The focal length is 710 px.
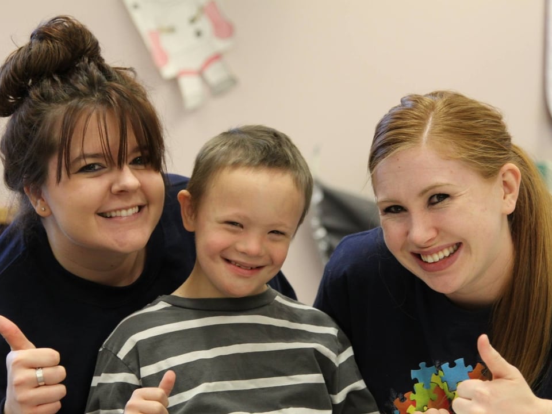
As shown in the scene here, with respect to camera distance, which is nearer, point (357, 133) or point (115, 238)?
point (115, 238)

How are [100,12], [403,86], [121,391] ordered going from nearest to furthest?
[121,391]
[100,12]
[403,86]

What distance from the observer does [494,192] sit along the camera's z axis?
1342 mm

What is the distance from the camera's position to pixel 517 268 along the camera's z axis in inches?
55.4

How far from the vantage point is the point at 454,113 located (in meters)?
1.38

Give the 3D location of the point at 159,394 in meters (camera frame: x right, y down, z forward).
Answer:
(-0.19, 0.31, 1.17)

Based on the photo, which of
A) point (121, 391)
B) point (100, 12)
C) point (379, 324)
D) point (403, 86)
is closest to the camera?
point (121, 391)

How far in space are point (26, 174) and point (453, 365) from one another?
940mm

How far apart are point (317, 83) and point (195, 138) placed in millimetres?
575

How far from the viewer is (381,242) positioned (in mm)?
1606

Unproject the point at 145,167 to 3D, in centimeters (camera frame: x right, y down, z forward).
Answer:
(-27, -8, 147)

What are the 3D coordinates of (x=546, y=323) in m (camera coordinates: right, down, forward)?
(0.51, 0.22, 1.35)

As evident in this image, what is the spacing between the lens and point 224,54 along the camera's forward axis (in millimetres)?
2837

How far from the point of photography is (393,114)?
142 cm

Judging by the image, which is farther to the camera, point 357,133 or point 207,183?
point 357,133

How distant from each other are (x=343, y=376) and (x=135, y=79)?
2.57 feet

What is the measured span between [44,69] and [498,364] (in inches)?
40.6

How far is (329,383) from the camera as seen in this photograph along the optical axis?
1.46m

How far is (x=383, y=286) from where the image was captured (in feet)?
5.14

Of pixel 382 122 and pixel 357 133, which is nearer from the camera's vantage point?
pixel 382 122

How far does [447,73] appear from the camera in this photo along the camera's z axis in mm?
3181

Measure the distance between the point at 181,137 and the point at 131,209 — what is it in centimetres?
138

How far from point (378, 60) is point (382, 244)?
5.37 ft
